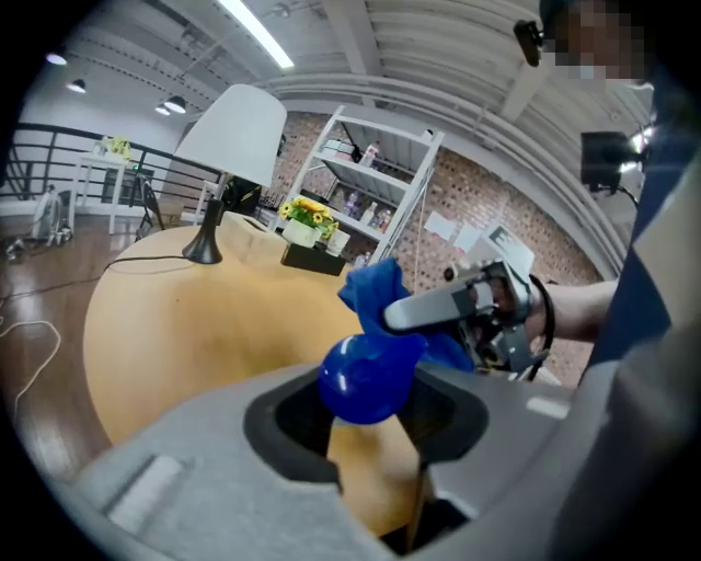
**As seen in the photo, which lies farther from the camera: the spot at [452, 184] or the spot at [354, 325]? Reply in plain English.**
Looking at the spot at [452, 184] and the spot at [354, 325], the one further back is the spot at [452, 184].

**The blue soap dispenser at [367, 378] or the spot at [225, 190], farther from camera? Reply in plain English.**
Between the blue soap dispenser at [367, 378] and the spot at [225, 190], the one lying at greater depth is the spot at [225, 190].

**Give the depth of the spot at [300, 299] relative to the camera. No need to be exact. Reply in plain English.**
Relative to the camera, the spot at [300, 299] sits at a depth of 0.38 metres.

